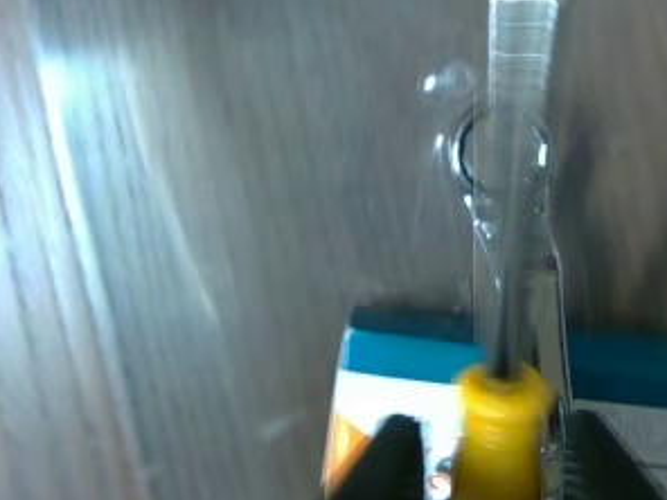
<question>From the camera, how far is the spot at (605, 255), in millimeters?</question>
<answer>145 millimeters</answer>
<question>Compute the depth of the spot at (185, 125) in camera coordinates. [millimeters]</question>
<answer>151 millimeters</answer>
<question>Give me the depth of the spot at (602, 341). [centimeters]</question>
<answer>14.0 centimeters</answer>
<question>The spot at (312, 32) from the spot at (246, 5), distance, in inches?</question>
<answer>0.5 inches</answer>
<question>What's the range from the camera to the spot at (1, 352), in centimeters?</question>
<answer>16.2 centimeters</answer>
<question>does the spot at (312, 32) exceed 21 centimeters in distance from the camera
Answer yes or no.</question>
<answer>no</answer>
